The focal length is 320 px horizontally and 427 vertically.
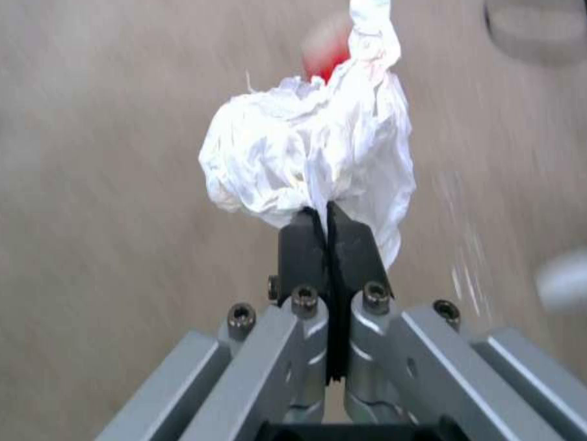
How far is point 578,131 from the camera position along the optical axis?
0.559m

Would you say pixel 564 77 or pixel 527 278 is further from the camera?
pixel 564 77

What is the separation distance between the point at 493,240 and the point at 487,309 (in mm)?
90

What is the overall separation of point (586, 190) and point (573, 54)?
27.8cm

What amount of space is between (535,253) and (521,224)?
3.9cm

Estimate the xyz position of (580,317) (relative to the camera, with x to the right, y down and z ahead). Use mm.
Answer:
(363, 92, 401)

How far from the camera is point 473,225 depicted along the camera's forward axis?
0.471 metres

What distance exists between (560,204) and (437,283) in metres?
0.242

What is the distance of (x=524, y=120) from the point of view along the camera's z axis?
21.90 inches

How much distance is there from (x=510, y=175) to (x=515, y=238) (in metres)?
0.091

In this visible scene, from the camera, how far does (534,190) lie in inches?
19.72

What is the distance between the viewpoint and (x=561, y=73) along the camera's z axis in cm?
61.5

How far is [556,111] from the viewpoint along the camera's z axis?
575mm

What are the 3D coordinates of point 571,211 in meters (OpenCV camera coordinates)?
(0.423, -0.011, 0.481)

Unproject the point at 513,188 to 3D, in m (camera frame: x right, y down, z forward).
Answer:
(0.350, -0.038, 0.501)

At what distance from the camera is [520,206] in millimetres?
486

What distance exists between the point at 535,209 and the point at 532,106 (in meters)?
0.177

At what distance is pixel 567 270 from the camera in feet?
1.424

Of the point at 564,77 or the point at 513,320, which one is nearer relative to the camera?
the point at 513,320

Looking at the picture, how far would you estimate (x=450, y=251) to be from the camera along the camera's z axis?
450 millimetres
